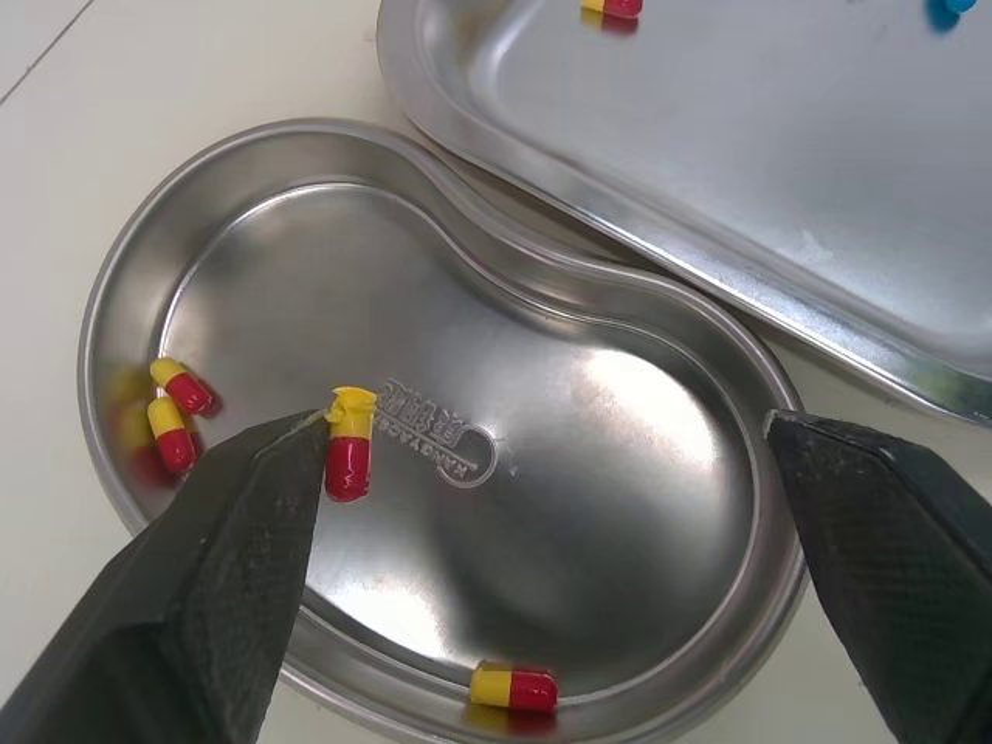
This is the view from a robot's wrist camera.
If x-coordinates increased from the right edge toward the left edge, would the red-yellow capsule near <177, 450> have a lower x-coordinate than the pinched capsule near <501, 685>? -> no
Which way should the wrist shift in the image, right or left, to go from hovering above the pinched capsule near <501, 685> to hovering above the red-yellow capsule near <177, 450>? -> left
